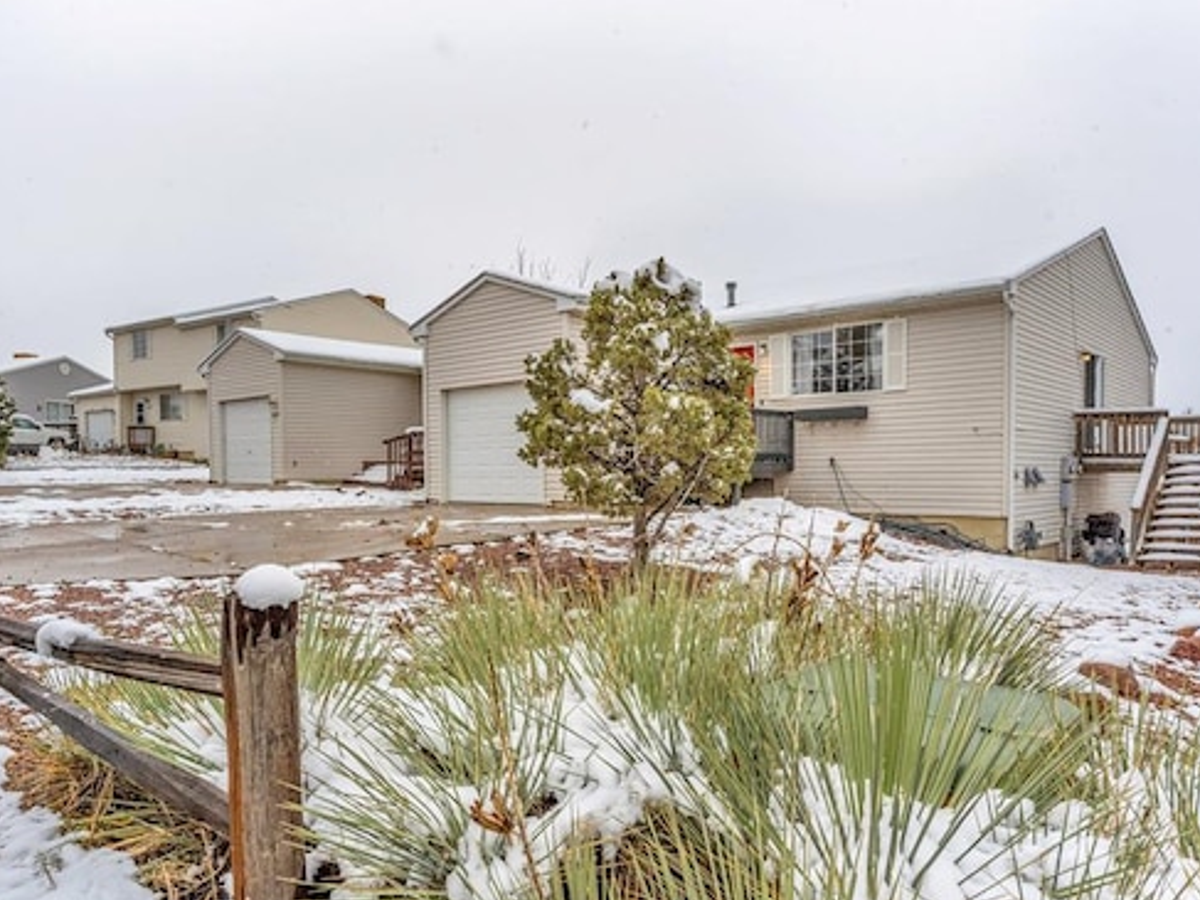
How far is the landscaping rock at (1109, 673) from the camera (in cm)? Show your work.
Edges: (1081, 661), (1141, 694)
Actual size ≈ 34.2 cm
Size in pixels = sqrt((1141 - 1081)^2 + (694 - 661)^2) = 68 px
Focal length ≈ 800 px
Distance from the camera = focal length * actual size / size in pixels = 800 * 34.2 / 68 = 402.4 cm
